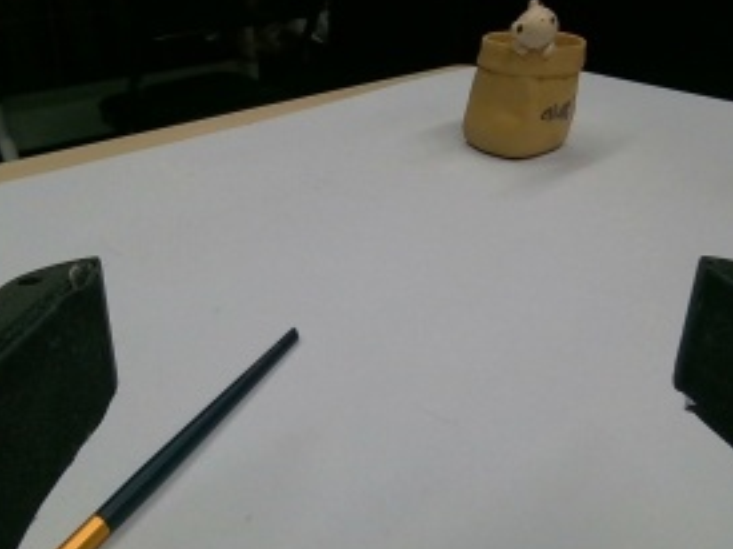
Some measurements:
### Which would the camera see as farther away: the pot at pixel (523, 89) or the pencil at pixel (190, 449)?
the pot

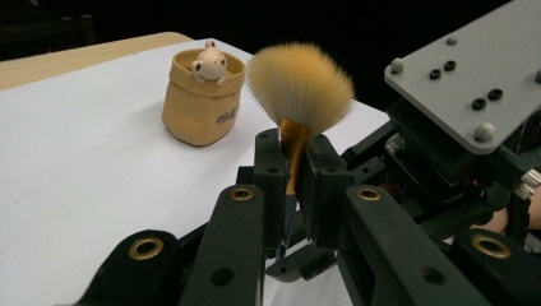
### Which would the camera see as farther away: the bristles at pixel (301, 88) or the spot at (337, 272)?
the spot at (337, 272)

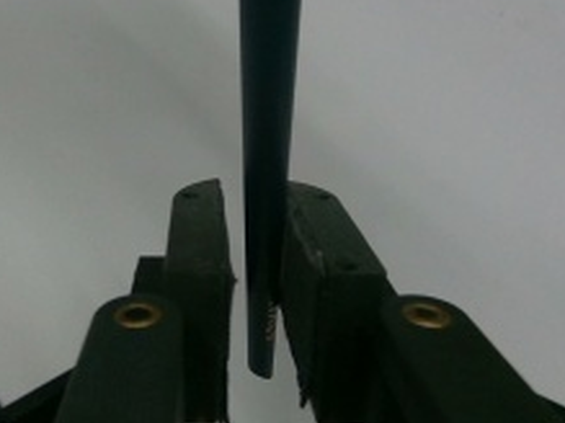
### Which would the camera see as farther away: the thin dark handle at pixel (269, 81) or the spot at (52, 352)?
the spot at (52, 352)

